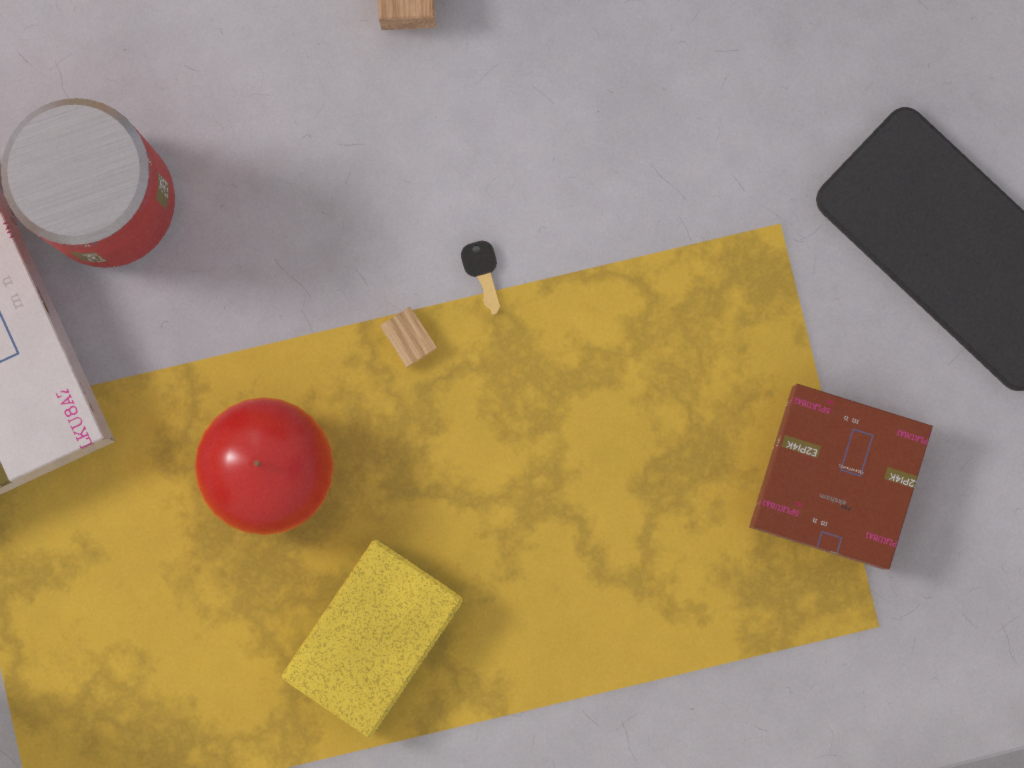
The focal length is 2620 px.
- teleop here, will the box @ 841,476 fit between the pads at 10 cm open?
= Yes.
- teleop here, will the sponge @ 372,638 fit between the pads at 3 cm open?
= No.
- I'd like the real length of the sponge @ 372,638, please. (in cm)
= 9
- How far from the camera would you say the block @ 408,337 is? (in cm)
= 140
